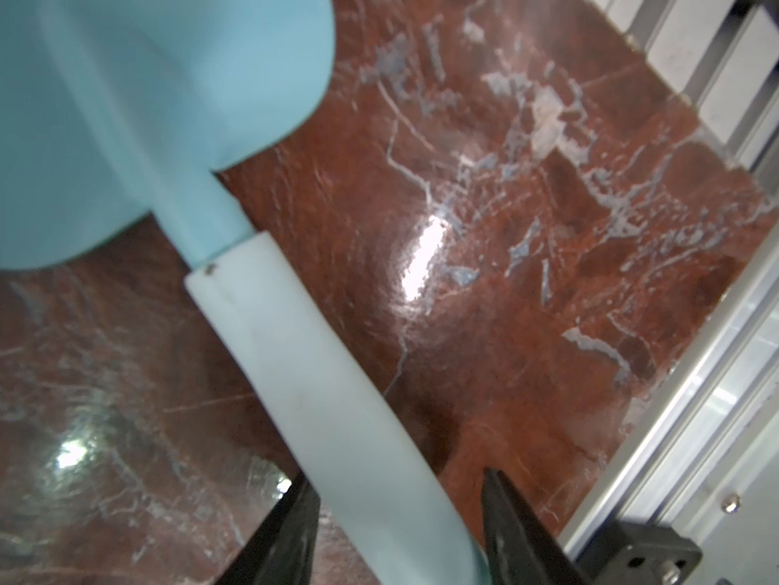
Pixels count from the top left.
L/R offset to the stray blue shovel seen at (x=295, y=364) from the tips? Best guess: 21 mm left.
